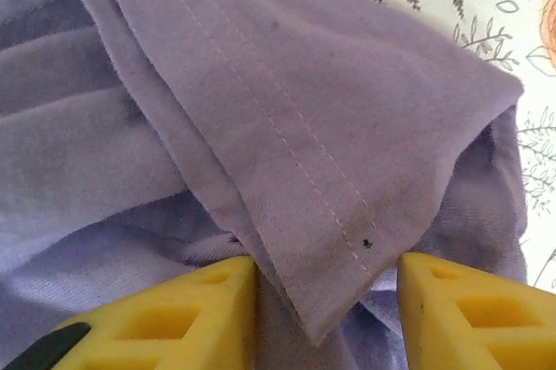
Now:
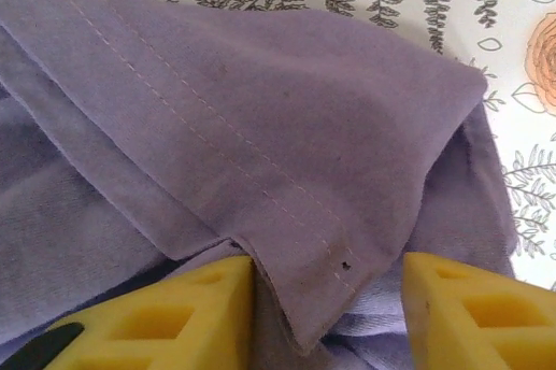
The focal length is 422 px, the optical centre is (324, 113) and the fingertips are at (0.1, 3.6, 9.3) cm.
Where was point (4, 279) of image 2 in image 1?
[49, 169]
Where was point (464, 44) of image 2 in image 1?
[483, 4]
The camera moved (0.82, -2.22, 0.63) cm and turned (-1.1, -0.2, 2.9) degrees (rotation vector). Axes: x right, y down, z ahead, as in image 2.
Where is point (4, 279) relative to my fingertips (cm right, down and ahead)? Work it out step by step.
In image 1: (49, 169)
Lens distortion: small
With the camera's turn undone = (49, 169) rotated by (1.1, 0.2, -2.9) degrees = (55, 174)
Parallax in y = 174 - 279 = -105 px
Pixels from centre = 174 - 113 = 61 px
Depth = (focal length * move down - pixels from centre * move ahead) / parallax = (422 * (-2.22) - 61 * 0.63) / (-105) = (-936.84 - 38.43) / (-105) = -975.27 / (-105) = 9.3 cm
Right of the camera: about -7.2 cm
Down from the camera: about 3.7 cm
Offset = (right, down, depth) - fingertips = (-7.2, 3.7, 9.3) - (0.1, 3.6, 9.3) = (-7.3, 0.1, 0.0) cm
Would the fingertips close on that exact spot? no
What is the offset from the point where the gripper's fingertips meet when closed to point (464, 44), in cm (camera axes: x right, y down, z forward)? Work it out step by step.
In image 1: (483, 4)
Lens distortion: small
With the camera's turn undone = (483, 4) rotated by (1.1, 0.2, -2.9) degrees = (480, -13)
Parallax in y = -13 - 44 = -57 px
Pixels from centre = -13 - 113 = -126 px
Depth = (focal length * move down - pixels from centre * move ahead) / parallax = (422 * (-2.22) - (-126) * 0.63) / (-57) = (-936.84 - (-79.38)) / (-57) = -857.46 / (-57) = 15.0 cm
Right of the camera = (x - centre x) * depth / focal length = (464 - 324) * 15.0 / 422 = 5.0 cm
Down from the camera = (y - centre y) * depth / focal length = (44 - 113) * 15.0 / 422 = -2.5 cm
Offset = (right, down, depth) - fingertips = (5.0, -2.5, 15.0) - (0.1, 3.6, 9.3) = (4.9, -6.1, 5.7) cm
Would the fingertips close on that exact spot? no
